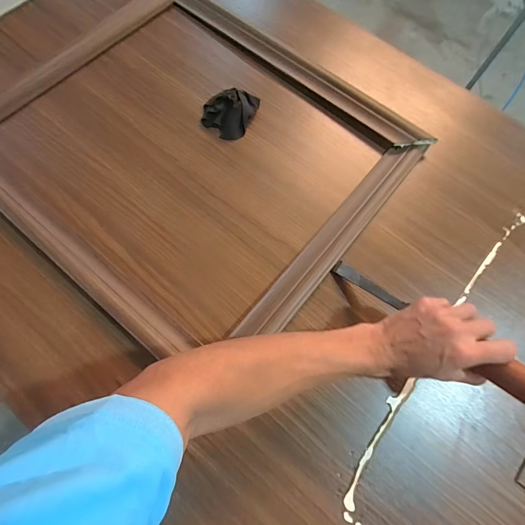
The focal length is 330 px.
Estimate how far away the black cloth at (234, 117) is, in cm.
53.2
